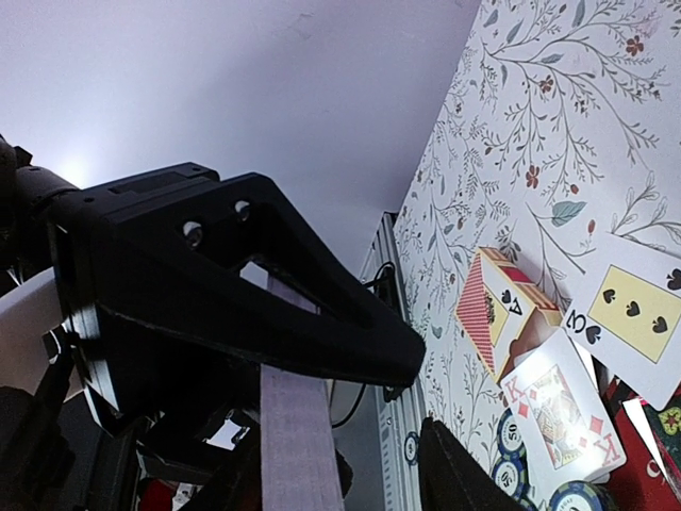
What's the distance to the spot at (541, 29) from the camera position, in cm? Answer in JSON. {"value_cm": 23.3}
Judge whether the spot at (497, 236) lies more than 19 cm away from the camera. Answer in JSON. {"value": true}
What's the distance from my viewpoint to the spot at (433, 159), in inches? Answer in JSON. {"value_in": 17.6}
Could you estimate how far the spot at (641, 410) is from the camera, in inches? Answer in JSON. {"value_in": 4.7}
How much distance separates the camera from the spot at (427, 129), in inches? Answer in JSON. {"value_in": 21.0}
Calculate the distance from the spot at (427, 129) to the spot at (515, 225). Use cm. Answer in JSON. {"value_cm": 32.0}
